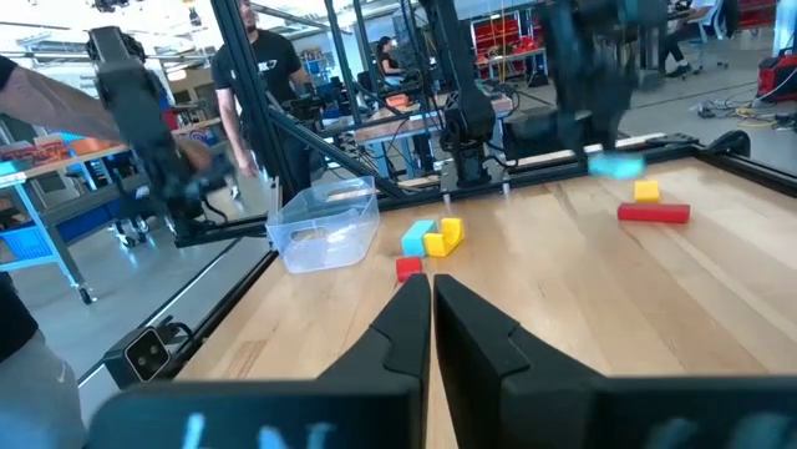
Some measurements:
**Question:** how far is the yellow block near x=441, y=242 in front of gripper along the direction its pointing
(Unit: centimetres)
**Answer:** About 39.9 centimetres

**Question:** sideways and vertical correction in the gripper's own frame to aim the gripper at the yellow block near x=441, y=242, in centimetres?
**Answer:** 4.7 centimetres to the right, 16.0 centimetres down

